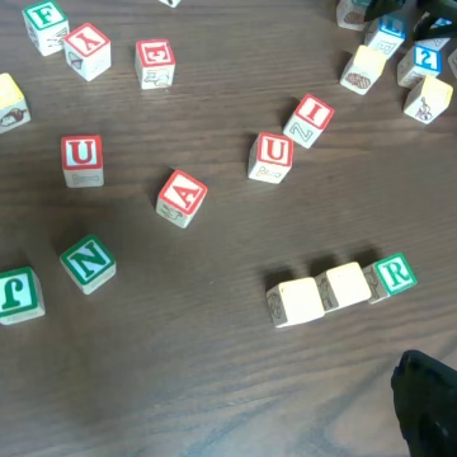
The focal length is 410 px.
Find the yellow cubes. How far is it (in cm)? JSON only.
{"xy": [292, 302], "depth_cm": 30.0}
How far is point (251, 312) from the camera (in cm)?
32.4
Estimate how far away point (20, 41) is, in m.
0.380
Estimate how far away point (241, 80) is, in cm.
40.7
